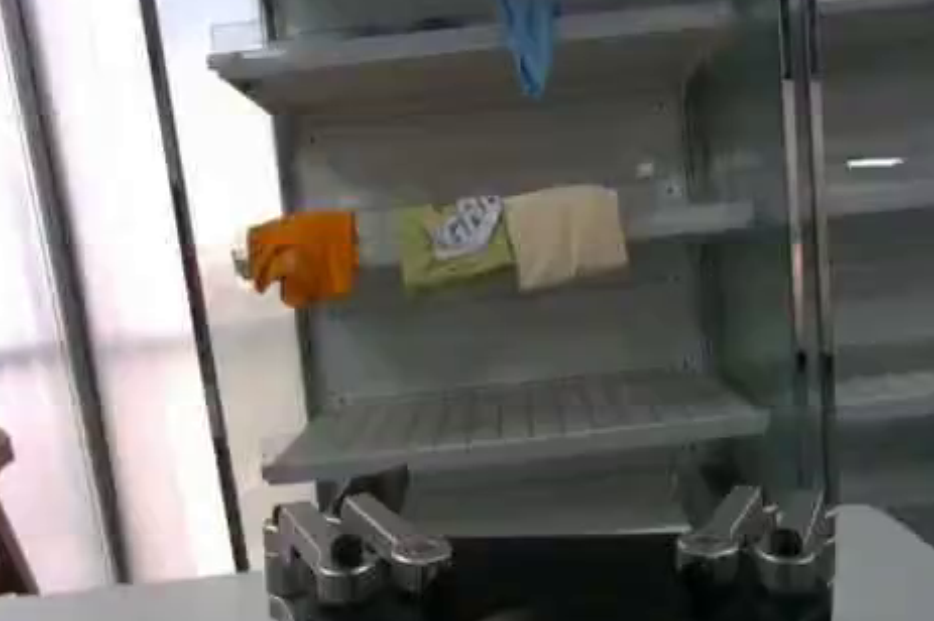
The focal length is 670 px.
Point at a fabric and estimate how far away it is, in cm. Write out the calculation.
Pixel: (454, 249)
Edge pixels: (400, 251), (505, 233)
Size in pixels = sqrt((505 - 400)**2 + (251 - 233)**2) = 107 px
Physical size ~ 18.1 cm
Distance = focal length * physical size / size in pixels = 670 * 18.1 / 107 = 113.3 cm
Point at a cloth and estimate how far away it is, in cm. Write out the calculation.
Pixel: (563, 220)
Edge pixels: (512, 245), (619, 224)
Size in pixels = sqrt((619 - 512)**2 + (245 - 224)**2) = 109 px
Physical size ~ 18.5 cm
Distance = focal length * physical size / size in pixels = 670 * 18.5 / 109 = 113.7 cm
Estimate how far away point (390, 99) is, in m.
1.373
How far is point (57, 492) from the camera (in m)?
1.861
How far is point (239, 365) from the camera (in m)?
1.764
